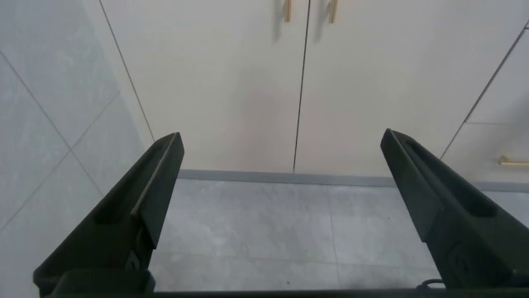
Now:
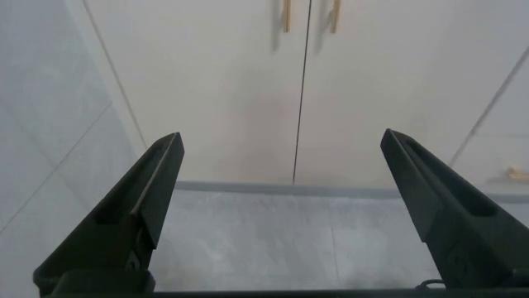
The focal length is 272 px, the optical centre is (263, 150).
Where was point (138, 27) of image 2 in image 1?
[146, 18]
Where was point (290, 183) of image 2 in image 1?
[290, 172]
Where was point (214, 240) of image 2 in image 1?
[217, 226]
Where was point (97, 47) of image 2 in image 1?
[106, 37]
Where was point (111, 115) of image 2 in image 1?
[119, 103]
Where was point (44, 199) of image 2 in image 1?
[59, 179]
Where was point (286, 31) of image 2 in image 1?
[287, 20]
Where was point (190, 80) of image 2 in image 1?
[195, 69]
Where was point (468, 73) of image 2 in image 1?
[460, 62]
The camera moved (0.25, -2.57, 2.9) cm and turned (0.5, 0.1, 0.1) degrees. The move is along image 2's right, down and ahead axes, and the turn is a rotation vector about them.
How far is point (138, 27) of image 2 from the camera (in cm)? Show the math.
Same point in image 1: (146, 18)
Lens distortion: small
Corrected for the turn = (146, 18) rotated by (-0.5, -0.1, -0.1) degrees = (146, 21)
Parallax in x = 146 - 138 = 8 px, too small to triangulate
Depth by eye ~ 51.6 cm
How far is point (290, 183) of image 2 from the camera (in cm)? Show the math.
Same point in image 1: (290, 172)
Lens distortion: small
Corrected for the turn = (290, 172) rotated by (-0.5, -0.1, -0.1) degrees = (290, 174)
Parallax in y = 174 - 183 = -9 px, too small to triangulate
Depth by eye ~ 84.4 cm
